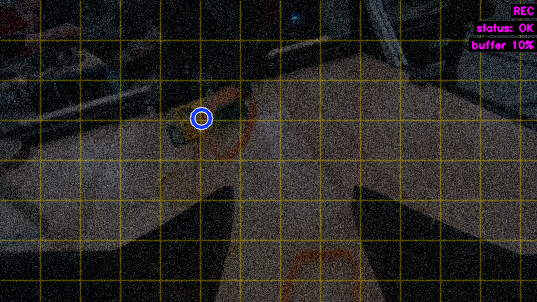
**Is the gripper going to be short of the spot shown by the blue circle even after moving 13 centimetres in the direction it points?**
yes

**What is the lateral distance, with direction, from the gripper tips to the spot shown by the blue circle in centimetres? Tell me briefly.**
Approximately 11 centimetres left.

